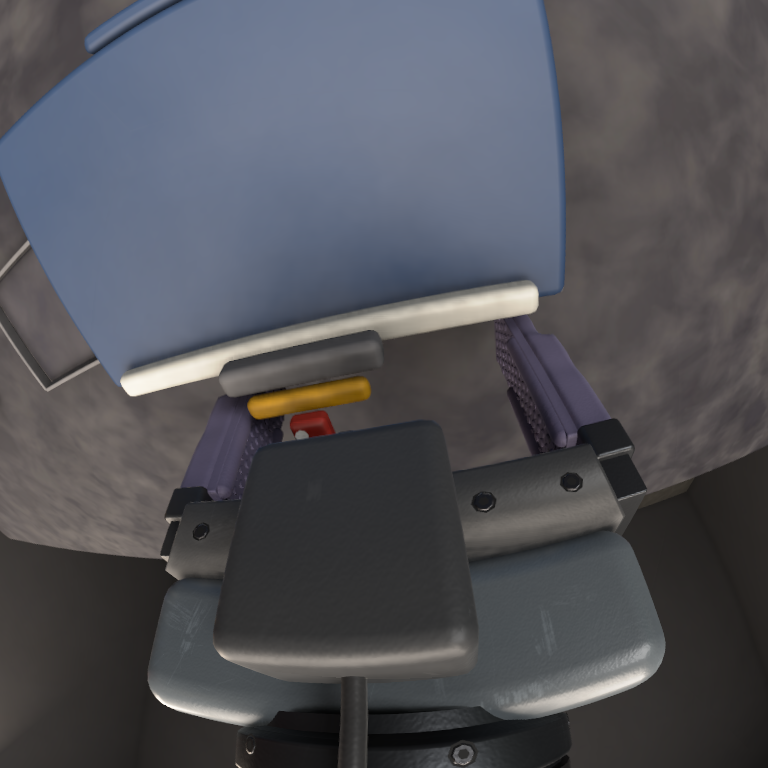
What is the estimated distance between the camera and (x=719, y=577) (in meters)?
1.264

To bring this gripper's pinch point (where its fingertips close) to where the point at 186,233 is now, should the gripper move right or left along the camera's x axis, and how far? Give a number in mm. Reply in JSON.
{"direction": "left", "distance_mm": 57}

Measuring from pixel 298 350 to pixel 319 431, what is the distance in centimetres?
2.5

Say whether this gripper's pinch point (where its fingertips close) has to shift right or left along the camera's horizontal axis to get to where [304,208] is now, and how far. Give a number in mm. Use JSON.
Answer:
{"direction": "left", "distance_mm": 21}

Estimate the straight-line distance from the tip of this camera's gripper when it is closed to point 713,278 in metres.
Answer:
0.206

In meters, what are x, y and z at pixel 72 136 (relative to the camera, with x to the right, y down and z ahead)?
(-0.091, -0.072, 0.065)

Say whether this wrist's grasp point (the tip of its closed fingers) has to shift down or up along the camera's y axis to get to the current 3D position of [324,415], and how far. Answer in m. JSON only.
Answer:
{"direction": "down", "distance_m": 0.023}

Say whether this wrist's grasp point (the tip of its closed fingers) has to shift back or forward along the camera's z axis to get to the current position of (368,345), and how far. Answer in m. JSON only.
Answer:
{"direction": "back", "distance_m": 0.056}

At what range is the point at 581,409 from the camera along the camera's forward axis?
90 millimetres

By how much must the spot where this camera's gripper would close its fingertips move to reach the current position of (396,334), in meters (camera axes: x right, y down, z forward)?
(0.004, -0.001, -0.048)

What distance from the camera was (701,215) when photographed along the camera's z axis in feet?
0.448

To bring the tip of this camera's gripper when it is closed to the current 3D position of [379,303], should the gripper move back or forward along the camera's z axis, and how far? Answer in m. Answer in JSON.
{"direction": "back", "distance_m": 0.046}

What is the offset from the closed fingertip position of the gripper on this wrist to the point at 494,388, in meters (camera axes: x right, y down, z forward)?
(0.063, 0.016, 0.049)

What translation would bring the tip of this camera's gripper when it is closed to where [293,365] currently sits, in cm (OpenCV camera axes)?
(-2.6, 0.8, -5.3)

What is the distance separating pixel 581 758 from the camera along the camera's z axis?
87.5 centimetres

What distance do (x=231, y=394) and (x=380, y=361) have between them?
4.8 centimetres

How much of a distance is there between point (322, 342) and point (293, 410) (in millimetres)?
23

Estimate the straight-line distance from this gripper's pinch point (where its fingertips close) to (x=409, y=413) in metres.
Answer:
0.068

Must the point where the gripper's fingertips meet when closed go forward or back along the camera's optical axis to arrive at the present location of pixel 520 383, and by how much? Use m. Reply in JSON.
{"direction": "back", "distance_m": 0.033}

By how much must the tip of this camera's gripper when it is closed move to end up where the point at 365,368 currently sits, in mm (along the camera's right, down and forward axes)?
(-5, 9, -52)
